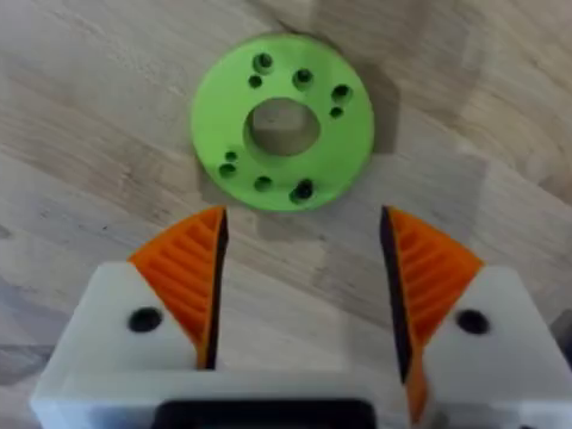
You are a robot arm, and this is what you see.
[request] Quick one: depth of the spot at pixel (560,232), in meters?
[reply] I'd estimate 0.259 meters.
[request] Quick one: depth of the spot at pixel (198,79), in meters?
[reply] I'd estimate 0.219 meters.
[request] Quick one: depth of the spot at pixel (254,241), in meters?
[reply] I'd estimate 0.269 meters.
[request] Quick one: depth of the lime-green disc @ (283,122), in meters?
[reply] I'd estimate 0.227 meters.
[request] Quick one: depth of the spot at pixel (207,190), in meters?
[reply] I'd estimate 0.252 meters.
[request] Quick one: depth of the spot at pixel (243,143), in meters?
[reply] I'd estimate 0.214 meters.
